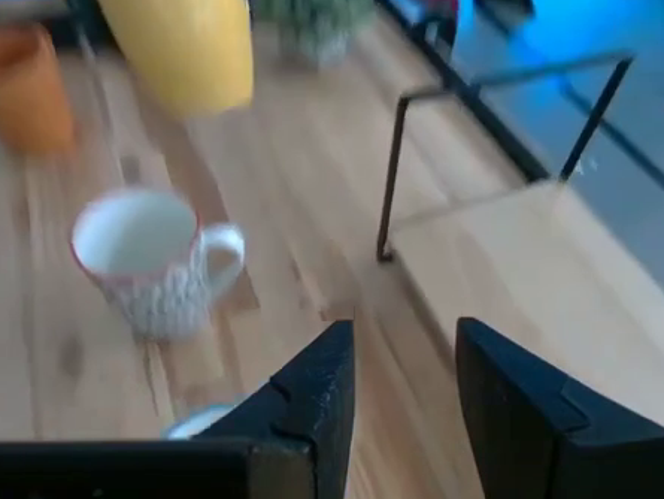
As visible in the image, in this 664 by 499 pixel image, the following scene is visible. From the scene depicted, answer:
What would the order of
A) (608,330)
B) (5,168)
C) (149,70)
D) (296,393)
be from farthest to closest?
(5,168) > (608,330) > (149,70) > (296,393)

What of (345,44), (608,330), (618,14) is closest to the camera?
(608,330)

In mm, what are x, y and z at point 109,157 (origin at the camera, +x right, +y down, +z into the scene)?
(-236, -98, 531)

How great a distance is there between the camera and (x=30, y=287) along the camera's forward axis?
0.43 metres

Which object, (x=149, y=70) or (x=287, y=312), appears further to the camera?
(x=287, y=312)

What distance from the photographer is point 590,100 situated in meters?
2.07

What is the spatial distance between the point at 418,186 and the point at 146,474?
0.50m

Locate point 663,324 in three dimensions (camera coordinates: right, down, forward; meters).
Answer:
(0.269, 0.061, 0.372)

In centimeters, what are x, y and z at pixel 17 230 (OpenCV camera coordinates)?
(-29.3, -1.7, 46.8)

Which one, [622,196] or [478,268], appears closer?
[478,268]

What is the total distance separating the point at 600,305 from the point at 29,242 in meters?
0.51

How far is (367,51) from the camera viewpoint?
2.217 ft

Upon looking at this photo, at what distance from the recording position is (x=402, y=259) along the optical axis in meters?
0.41

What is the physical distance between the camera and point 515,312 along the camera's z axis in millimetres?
377

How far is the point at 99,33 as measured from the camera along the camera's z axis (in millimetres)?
648

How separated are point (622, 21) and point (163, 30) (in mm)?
2950

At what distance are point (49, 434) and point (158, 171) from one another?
0.890ft

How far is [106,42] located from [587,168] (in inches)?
67.07

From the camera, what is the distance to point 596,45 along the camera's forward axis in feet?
7.65

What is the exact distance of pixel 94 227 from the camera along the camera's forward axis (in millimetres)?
350

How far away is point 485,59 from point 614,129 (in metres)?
0.66

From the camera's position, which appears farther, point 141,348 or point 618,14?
point 618,14

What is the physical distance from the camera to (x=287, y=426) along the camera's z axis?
2.40 inches
